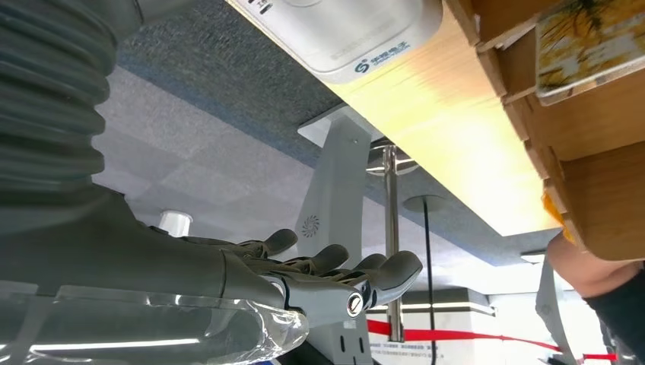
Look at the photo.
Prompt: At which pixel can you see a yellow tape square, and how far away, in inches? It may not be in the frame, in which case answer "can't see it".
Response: can't see it

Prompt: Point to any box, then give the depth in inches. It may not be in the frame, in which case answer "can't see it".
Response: column 586, row 144, 7.4 inches

